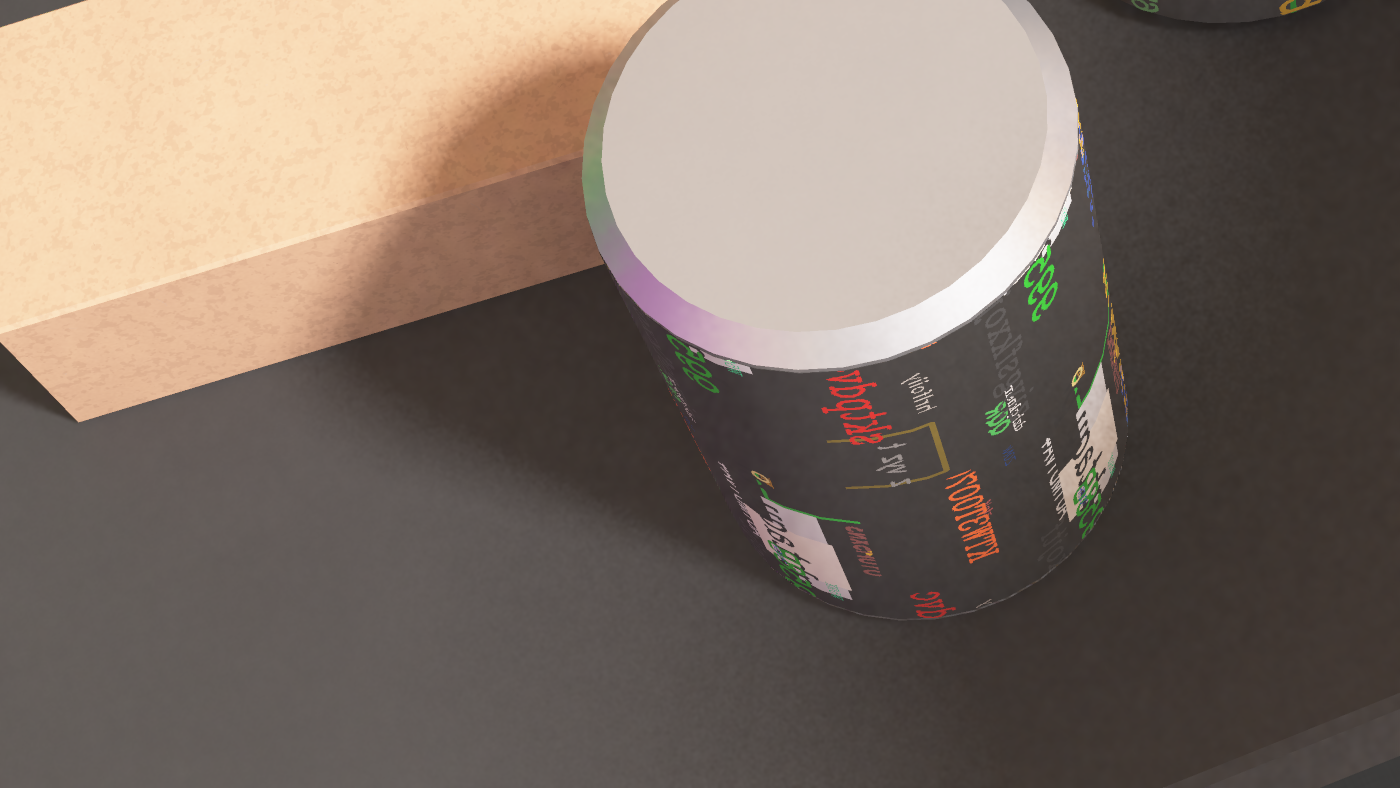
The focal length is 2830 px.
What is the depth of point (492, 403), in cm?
53.1
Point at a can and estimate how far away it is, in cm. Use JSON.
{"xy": [869, 285], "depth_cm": 40.0}
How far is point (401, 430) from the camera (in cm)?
53.3
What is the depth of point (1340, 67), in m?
0.524
